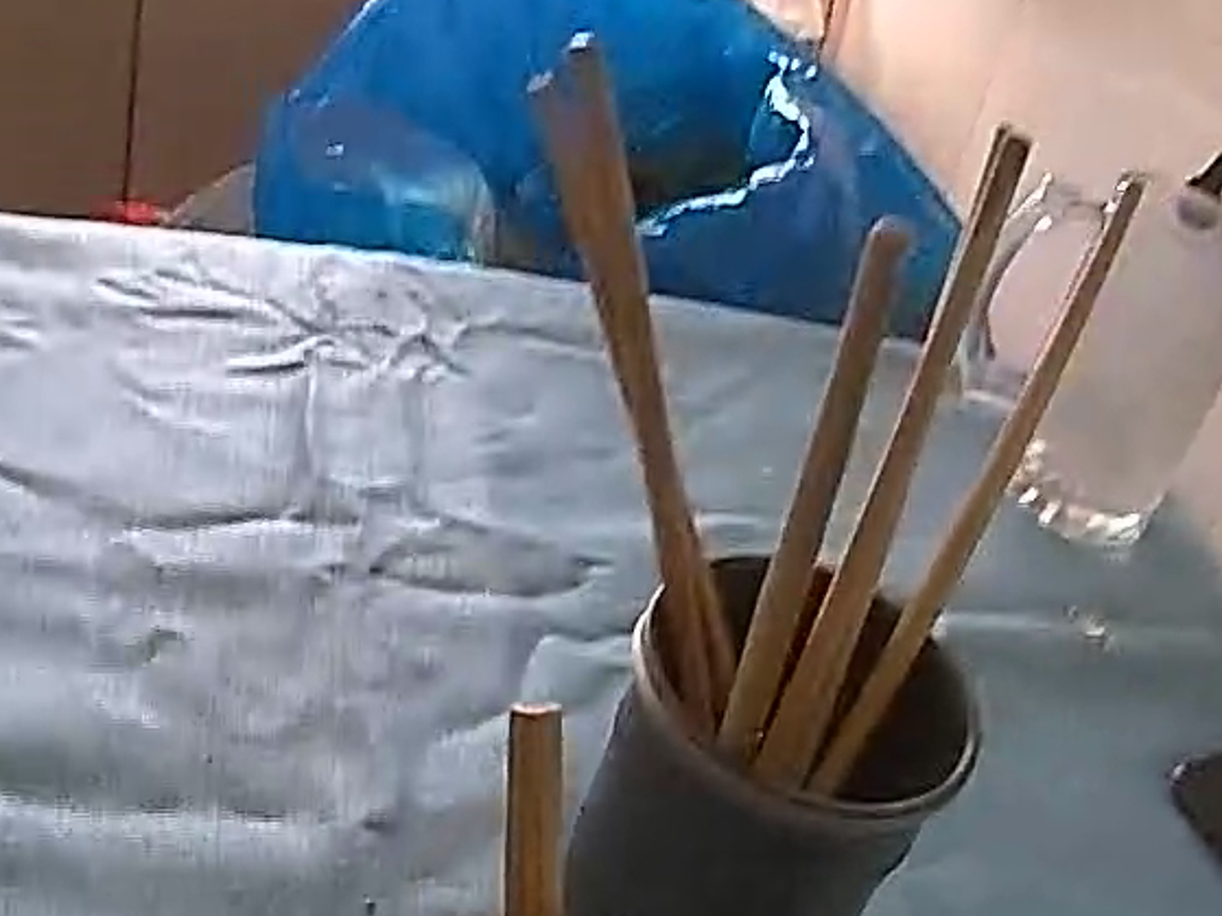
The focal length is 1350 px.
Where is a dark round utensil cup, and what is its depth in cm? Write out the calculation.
Location: (733, 884)
Edge pixels: (598, 769), (898, 867)
Size in pixels = sqrt((898 - 598)^2 + (867 - 769)^2) = 316 px
Actual size: about 7.2 cm
Depth = focal length * actual size / size in pixels = 1350 * 7.2 / 316 = 30.8 cm
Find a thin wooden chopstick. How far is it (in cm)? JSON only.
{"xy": [829, 648], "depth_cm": 31.8}
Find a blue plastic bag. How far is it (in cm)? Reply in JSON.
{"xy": [405, 145], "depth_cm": 76.7}
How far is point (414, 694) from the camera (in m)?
0.404
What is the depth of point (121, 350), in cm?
49.9
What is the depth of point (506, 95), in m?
0.798
